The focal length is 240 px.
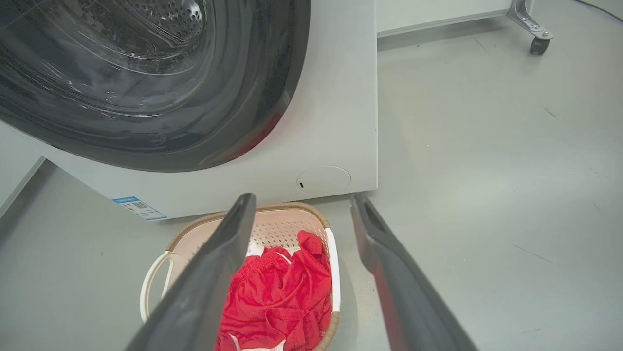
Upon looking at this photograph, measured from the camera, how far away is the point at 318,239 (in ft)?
1.46

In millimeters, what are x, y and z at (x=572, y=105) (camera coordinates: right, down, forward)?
(631, -219, 554)

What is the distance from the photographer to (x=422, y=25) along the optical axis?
0.80 meters

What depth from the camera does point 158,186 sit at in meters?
0.50

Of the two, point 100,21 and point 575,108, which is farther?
point 575,108

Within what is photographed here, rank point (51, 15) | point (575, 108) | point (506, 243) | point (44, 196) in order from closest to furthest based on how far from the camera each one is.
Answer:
point (51, 15)
point (506, 243)
point (575, 108)
point (44, 196)

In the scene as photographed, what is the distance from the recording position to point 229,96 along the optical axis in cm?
31.3

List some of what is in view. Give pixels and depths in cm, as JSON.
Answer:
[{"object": "basket", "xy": [284, 226], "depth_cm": 45.8}]

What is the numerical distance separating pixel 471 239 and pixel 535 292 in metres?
0.12

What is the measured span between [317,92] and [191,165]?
0.23 metres

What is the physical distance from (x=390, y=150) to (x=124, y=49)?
1.808 ft

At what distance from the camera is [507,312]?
36.6cm

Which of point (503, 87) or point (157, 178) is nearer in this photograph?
point (157, 178)

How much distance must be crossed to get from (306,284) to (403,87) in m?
0.65

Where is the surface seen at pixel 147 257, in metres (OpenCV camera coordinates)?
(-0.436, 0.165, 0.630)

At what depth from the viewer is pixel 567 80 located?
60.2 centimetres

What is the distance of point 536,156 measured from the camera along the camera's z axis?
0.51 metres

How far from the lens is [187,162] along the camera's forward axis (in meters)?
0.39
